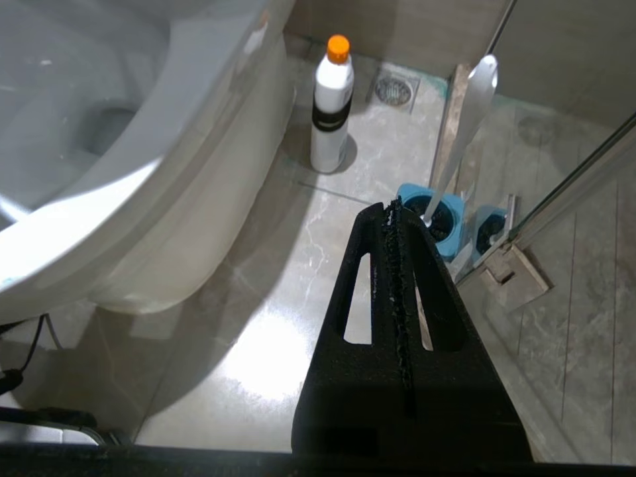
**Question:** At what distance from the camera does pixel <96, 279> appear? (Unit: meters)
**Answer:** 0.405 m.

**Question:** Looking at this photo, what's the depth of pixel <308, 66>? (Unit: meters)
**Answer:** 0.926 m.

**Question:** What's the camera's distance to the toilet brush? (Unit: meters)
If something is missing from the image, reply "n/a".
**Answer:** 0.421 m.

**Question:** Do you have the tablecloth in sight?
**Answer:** No.

